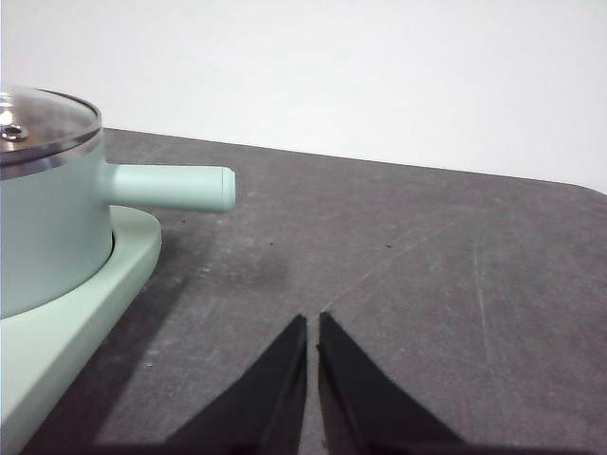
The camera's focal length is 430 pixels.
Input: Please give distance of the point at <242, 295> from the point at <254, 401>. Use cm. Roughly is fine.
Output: 29 cm.
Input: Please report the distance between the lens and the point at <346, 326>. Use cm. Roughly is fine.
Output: 34 cm.
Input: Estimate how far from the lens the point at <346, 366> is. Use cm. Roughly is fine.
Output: 9 cm.
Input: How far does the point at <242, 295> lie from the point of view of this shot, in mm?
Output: 364 mm.
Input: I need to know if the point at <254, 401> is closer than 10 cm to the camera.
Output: Yes.
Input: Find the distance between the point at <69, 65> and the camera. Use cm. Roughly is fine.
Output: 69 cm.
